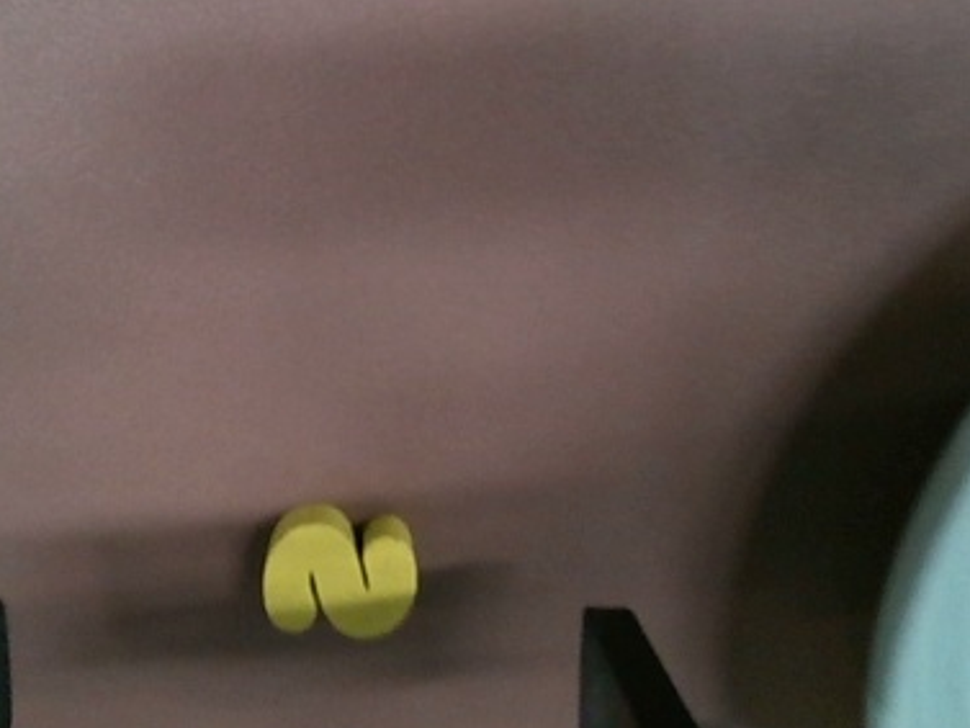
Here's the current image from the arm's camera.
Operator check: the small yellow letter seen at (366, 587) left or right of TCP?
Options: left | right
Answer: right
